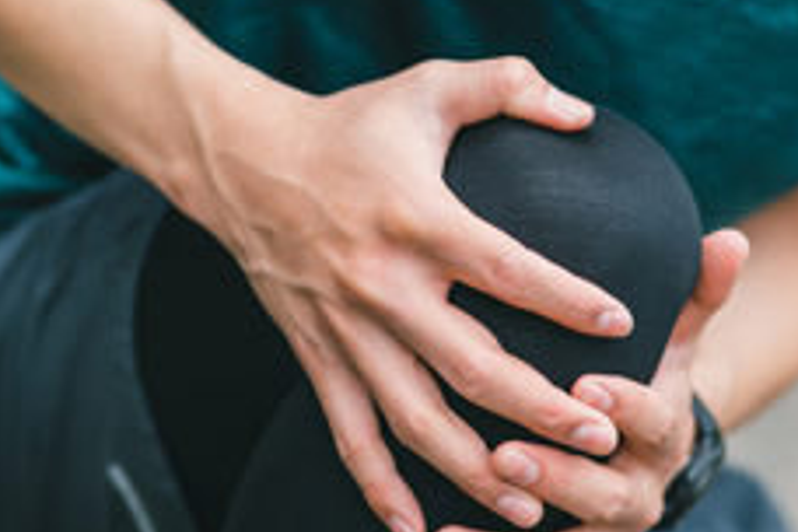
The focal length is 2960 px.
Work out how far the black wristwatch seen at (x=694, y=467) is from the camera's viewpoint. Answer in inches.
44.6in
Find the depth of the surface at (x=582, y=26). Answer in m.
1.139m
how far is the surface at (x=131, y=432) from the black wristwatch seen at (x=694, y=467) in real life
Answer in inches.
8.7in
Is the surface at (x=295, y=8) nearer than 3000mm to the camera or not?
yes
